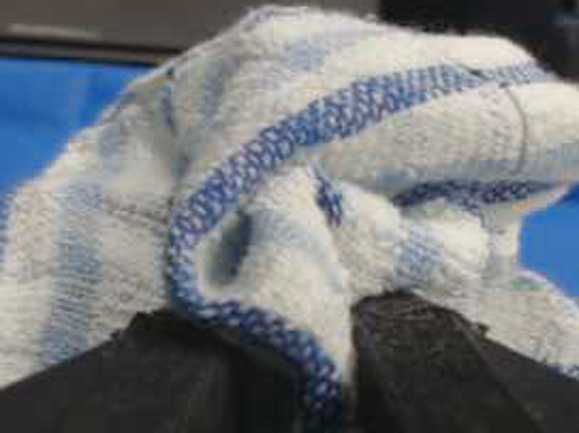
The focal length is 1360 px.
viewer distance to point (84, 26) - 704mm
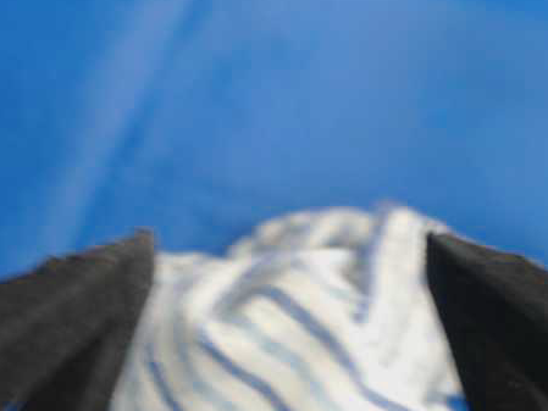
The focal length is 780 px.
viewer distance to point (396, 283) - 301mm
